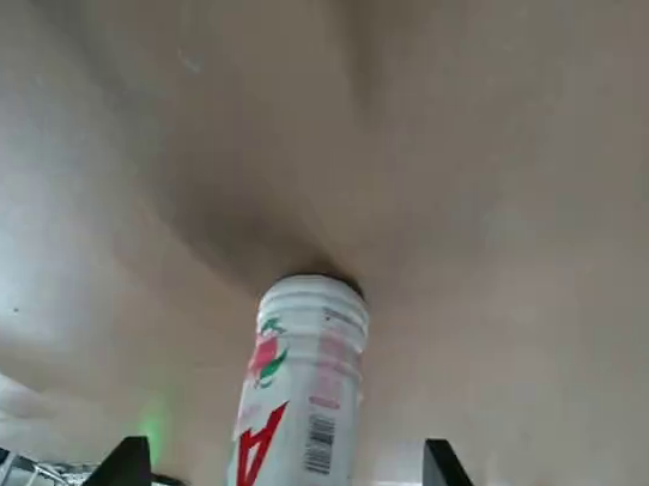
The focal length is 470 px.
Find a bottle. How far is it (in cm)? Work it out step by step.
Position in the image: (295, 407)
Endpoints: (237, 414), (356, 428)
Apparent span = √((356 - 237)² + (428 - 414)²) = 120 px
Physical span ≈ 6.0 cm
Depth = focal length · physical span / apparent span = 470 · 6.0 / 120 = 23.5 cm
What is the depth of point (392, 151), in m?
0.192
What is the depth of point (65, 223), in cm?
25.5
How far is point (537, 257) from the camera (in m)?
0.233
